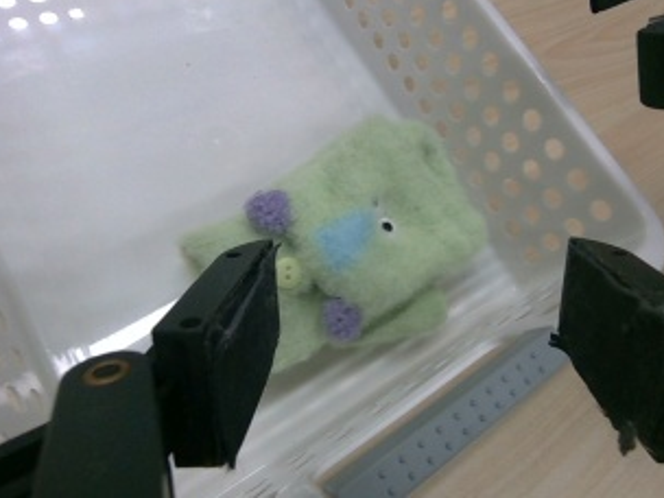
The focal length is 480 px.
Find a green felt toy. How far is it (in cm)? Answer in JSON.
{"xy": [372, 221], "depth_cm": 18.0}
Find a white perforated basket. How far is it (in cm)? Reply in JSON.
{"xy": [132, 92], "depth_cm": 22.1}
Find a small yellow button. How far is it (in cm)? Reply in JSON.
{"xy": [287, 265], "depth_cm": 16.8}
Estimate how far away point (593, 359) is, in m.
0.084
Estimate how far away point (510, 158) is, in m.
0.210
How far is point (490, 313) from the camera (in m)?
0.229
